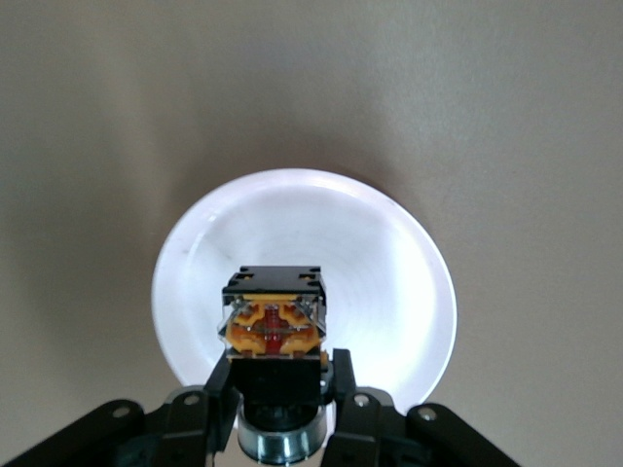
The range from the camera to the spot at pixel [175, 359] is 24cm.
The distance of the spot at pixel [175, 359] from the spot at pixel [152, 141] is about 14cm.
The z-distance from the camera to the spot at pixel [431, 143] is 21cm.
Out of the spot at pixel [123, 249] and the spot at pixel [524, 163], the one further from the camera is the spot at pixel [123, 249].
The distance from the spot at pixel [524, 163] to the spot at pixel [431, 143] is 5cm.
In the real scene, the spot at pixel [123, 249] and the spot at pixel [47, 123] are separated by 9cm, point to point.
